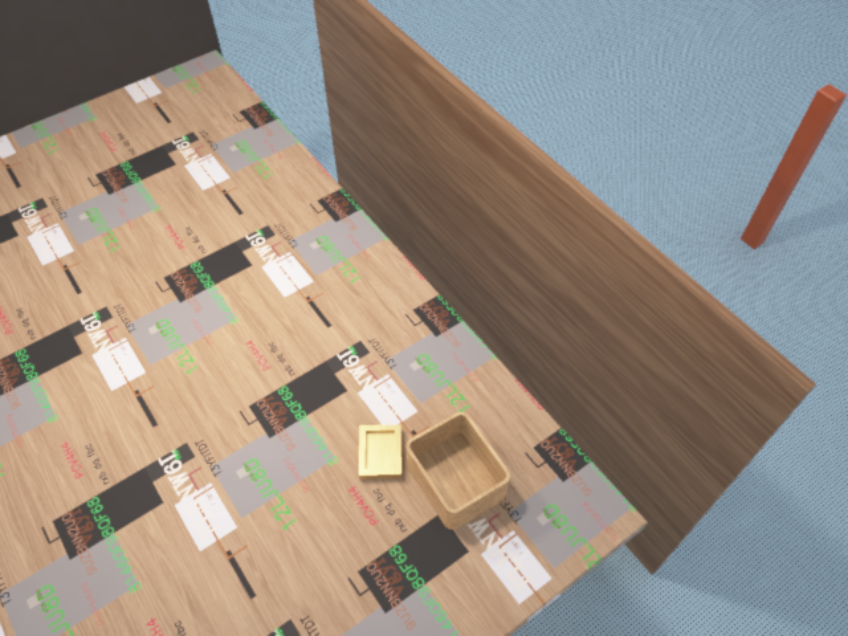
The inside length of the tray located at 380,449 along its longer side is 6 centimeters.
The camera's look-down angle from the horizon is 55°.
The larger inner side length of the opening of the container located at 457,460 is 12 centimeters.
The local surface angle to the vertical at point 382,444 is 90°.
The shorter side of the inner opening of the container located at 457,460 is 9 centimeters.
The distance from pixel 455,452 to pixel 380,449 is 11 centimeters.
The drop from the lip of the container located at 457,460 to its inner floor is 6 centimeters.
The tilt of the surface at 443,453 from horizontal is 0°.
